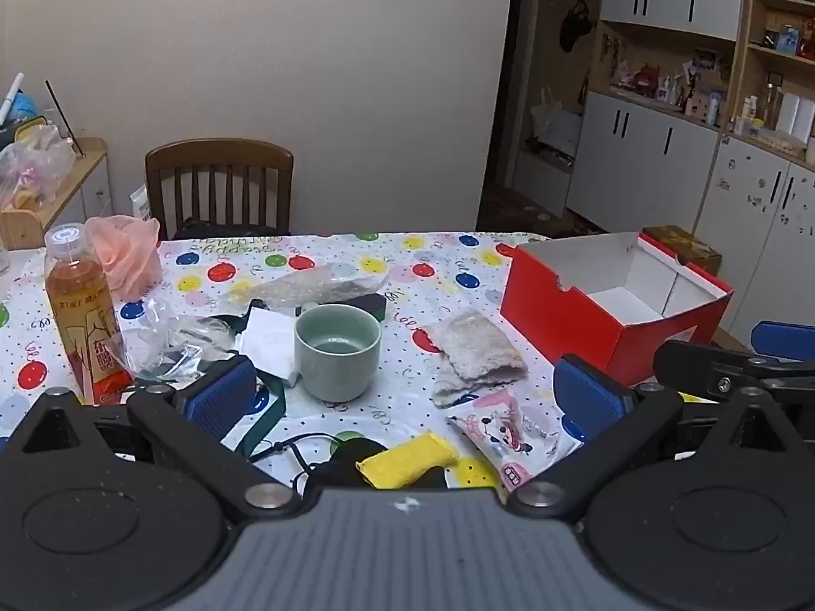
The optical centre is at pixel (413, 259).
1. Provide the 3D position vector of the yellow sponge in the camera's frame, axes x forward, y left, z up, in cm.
(37.4, 1.0, -19.3)
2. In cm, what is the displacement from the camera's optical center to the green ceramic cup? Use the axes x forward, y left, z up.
(51.2, 7.9, -10.3)
